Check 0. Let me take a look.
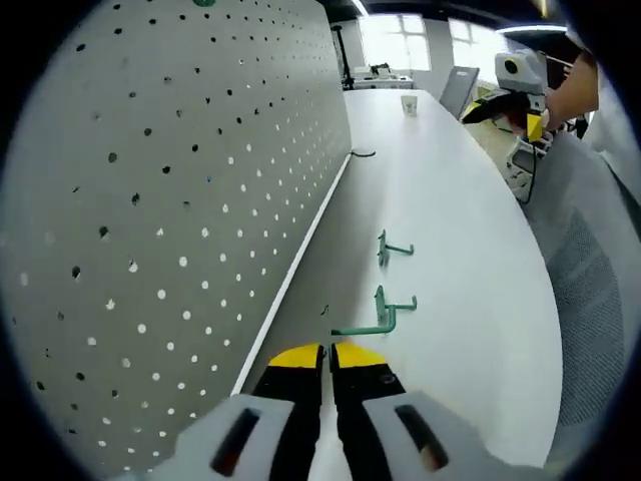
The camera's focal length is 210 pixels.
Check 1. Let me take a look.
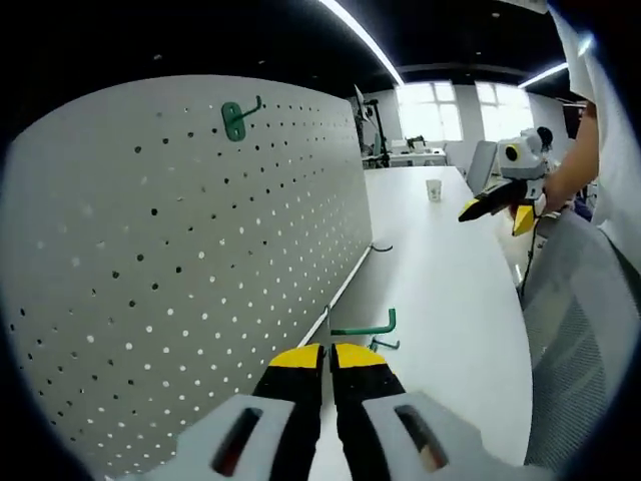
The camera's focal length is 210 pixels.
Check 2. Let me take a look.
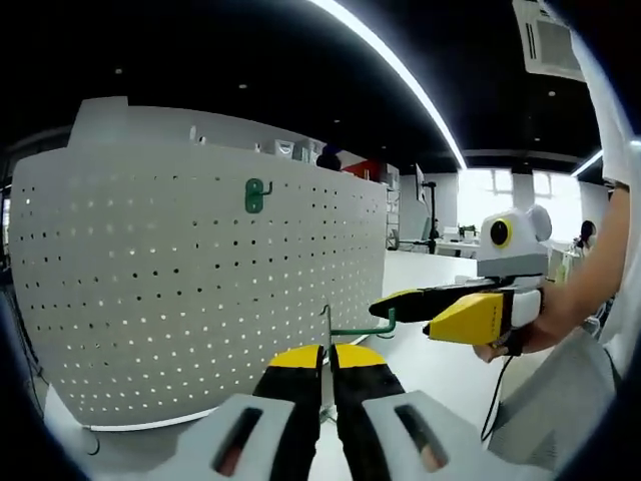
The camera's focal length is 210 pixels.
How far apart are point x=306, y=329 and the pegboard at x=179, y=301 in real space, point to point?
21.7 cm or so.

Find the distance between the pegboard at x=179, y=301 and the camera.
It's roughly 19.5 cm from the lens.

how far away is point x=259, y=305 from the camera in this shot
27.5 cm or so.

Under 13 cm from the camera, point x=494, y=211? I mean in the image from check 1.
no

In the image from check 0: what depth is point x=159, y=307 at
Roughly 9.5 cm from the viewpoint.

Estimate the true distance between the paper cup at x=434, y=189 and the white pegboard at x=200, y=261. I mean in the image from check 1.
Somewhere around 86.3 cm.

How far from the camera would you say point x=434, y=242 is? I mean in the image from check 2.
It's about 204.1 cm away.

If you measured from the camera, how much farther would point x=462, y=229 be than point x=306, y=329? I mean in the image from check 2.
Approximately 304.9 cm.

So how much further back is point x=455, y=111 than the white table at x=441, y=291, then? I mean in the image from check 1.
Point x=455, y=111 is farther by 344.6 cm.

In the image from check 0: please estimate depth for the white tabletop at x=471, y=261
I'd say 21.4 cm.

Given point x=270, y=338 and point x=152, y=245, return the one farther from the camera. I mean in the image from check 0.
Point x=270, y=338, by depth.

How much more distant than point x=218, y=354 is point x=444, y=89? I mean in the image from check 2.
Around 176.9 cm deeper.

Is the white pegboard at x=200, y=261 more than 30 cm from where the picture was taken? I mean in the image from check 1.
no

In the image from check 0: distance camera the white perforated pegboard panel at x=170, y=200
The depth is 9.9 cm.

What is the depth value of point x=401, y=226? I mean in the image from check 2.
Point x=401, y=226 sits about 504.1 cm away.

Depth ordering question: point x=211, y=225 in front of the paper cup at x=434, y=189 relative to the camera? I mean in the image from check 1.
yes

